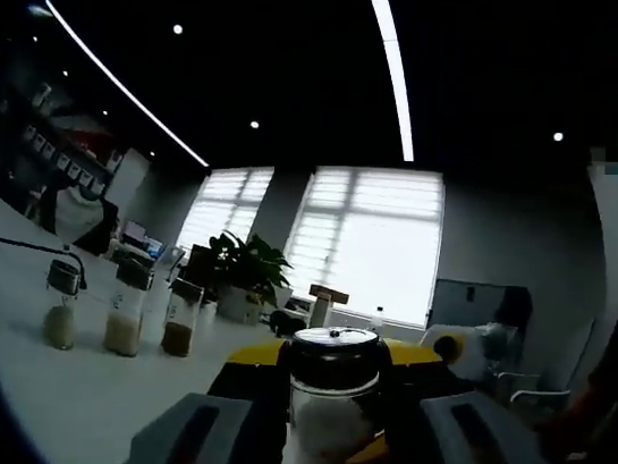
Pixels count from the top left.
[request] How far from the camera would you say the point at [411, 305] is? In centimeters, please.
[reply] 205.5
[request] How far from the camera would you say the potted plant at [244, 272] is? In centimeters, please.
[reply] 94.2
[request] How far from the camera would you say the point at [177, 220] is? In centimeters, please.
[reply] 402.3
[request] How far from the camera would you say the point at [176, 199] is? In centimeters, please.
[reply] 432.4
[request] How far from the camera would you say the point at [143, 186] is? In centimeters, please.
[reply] 421.5
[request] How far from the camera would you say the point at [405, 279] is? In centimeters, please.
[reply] 218.7
